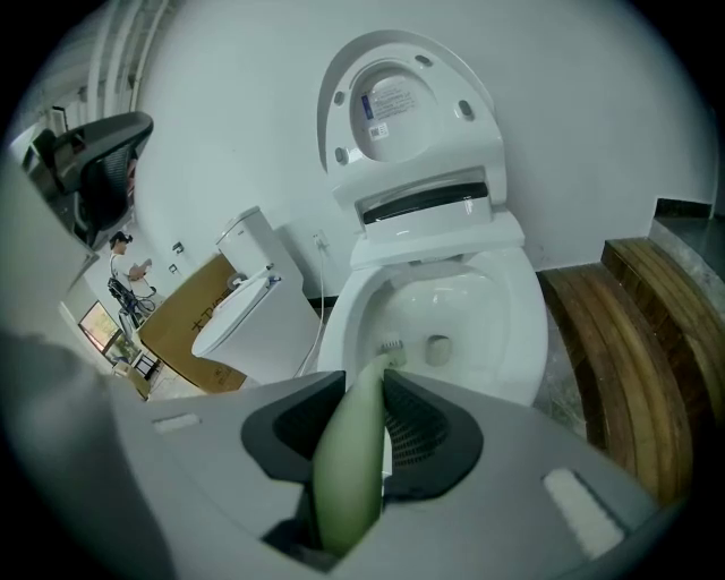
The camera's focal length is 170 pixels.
Check whether the point at (239, 199) lies at a greater depth than the point at (487, 246).
Yes
Check whether the point at (256, 361) lies at a greater depth than the point at (513, 211).
Yes
Check whether the point at (259, 216) lies at a greater depth than the point at (465, 203).
Yes
